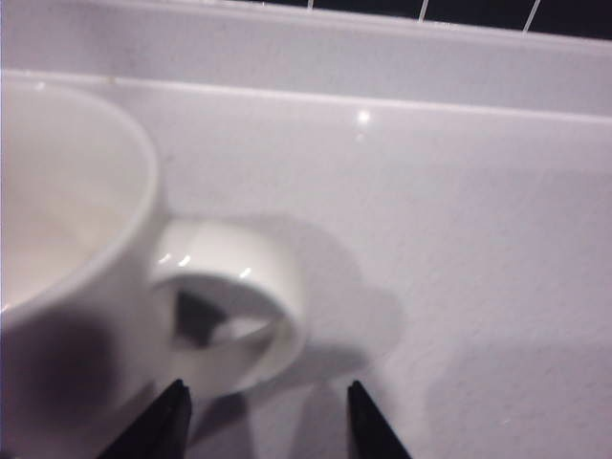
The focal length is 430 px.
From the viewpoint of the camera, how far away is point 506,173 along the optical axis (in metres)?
0.284

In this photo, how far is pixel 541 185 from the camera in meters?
0.279

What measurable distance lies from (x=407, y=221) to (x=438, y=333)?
0.071 m

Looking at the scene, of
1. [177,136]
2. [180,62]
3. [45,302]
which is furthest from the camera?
[180,62]

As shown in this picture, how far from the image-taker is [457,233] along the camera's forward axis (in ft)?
0.772

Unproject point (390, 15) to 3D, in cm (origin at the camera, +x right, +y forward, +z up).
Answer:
(5.4, 29.8, 14.5)

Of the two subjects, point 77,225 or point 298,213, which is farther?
point 298,213

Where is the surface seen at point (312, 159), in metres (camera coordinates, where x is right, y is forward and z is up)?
(0.000, 0.269, 0.043)

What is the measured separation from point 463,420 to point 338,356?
5.1 centimetres

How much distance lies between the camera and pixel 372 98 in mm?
325

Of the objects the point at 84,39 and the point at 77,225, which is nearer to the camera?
the point at 77,225

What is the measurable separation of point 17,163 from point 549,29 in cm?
34.0

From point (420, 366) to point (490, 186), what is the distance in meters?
0.143

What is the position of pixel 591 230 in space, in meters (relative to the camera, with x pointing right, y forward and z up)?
(0.161, 0.252, -0.002)

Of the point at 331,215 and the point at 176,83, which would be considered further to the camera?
the point at 176,83

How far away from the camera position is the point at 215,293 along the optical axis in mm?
188

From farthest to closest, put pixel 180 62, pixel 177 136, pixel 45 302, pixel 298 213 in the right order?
pixel 180 62, pixel 177 136, pixel 298 213, pixel 45 302

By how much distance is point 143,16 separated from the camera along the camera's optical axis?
0.906ft

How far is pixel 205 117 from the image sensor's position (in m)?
0.288

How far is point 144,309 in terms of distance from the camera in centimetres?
9.9

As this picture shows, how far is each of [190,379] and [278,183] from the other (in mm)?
125

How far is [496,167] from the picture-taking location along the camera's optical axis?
288 mm

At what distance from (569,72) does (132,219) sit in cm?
34.5
